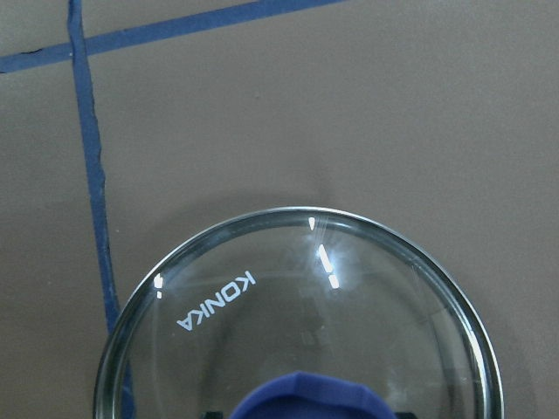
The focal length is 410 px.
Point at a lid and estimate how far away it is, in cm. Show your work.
Location: (276, 292)
Edge pixels: (122, 312), (474, 312)
Size in the image = 474 - 122 = 352 px
Real size: about 16.3 cm
Depth = focal length * real size / size in the image = 410 * 16.3 / 352 = 19.0 cm
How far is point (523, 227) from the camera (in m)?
0.201
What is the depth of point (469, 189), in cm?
20.3
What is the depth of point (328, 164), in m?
0.208
